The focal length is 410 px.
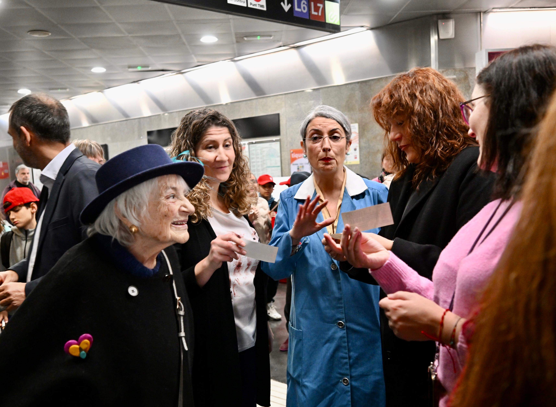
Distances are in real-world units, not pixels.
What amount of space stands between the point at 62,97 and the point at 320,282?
1263cm

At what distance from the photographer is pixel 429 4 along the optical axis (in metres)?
6.46

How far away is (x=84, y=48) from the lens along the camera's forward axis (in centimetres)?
775

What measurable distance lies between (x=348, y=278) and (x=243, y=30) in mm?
6253

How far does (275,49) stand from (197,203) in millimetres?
7324

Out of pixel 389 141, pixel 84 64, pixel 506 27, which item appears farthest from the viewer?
pixel 84 64

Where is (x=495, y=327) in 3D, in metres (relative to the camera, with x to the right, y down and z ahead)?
(0.35, 0.20, 0.66)

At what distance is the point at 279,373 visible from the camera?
4.04m

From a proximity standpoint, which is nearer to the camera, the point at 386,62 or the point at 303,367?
the point at 303,367

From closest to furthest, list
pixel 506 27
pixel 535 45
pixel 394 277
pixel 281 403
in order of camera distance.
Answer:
1. pixel 535 45
2. pixel 394 277
3. pixel 281 403
4. pixel 506 27

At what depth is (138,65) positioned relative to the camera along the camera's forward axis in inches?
364

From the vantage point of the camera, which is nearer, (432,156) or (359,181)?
(432,156)

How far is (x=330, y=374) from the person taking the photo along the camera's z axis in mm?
2006

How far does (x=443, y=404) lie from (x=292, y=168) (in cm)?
790

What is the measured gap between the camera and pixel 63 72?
9398mm

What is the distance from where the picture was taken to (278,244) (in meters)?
2.14

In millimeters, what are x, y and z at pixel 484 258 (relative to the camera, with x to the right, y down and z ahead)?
(542, 143, 1067)

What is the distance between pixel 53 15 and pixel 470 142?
661cm

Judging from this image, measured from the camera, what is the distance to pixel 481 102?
1280 millimetres

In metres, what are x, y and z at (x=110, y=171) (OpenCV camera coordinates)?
(-0.60, -0.11, 1.45)

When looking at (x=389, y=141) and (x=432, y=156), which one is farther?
(x=389, y=141)

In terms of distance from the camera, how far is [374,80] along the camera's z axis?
773 cm

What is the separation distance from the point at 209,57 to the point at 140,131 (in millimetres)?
3681
